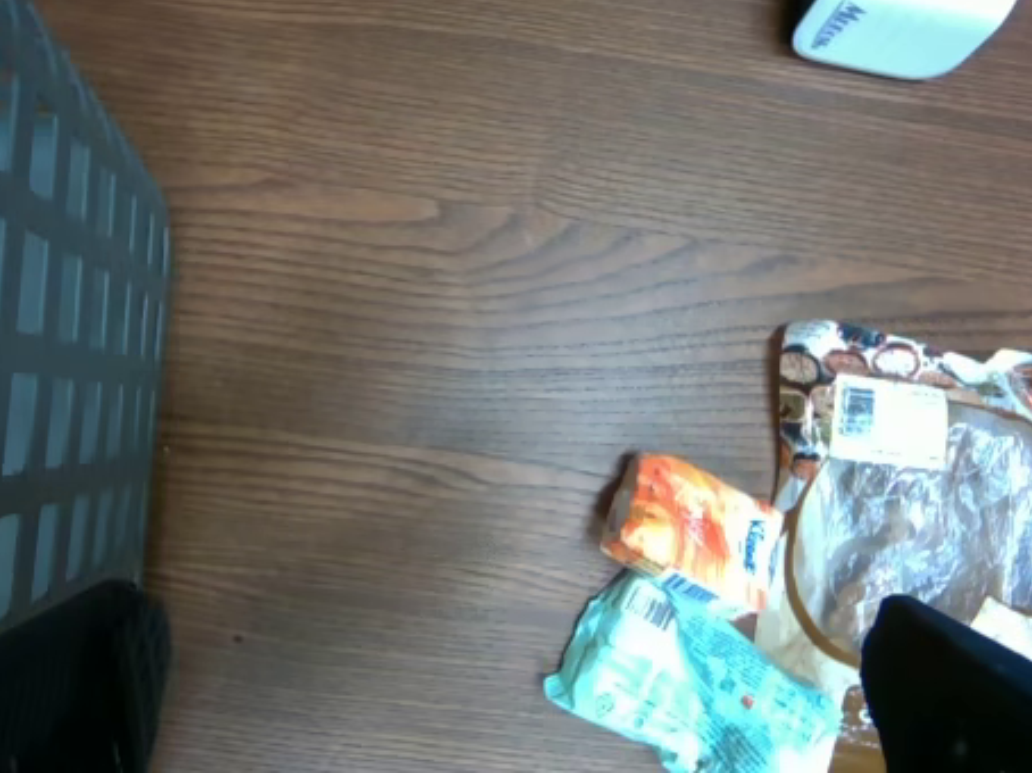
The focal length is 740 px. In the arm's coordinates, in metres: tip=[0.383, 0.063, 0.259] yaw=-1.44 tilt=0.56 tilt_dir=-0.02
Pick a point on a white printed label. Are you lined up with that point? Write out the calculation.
White printed label: at (887, 417)
Going straight down, the gripper lands at: (453, 487)
Error right in the picture ~ 0.200 m
Error up in the picture ~ 0.035 m
Picture right, in the arm's axes = (cos(yaw), sin(yaw)) = (cos(-1.44), sin(-1.44)) = (0.130, -0.991)
Picture up, in the arm's axes = (-sin(yaw), cos(yaw)) = (0.991, 0.130)
Move = error right * picture right + error up * picture up = 0.200 * (0.130, -0.991) + 0.035 * (0.991, 0.130) = (0.061, -0.194) m
Goal = tip + move = (0.383, 0.063) + (0.061, -0.194) = (0.444, -0.131) m
Distance to move = sqrt(0.061**2 + (-0.194)**2) = 0.203 m
Lined up (within 0.02 m)? 0.203 >= 0.02, so no
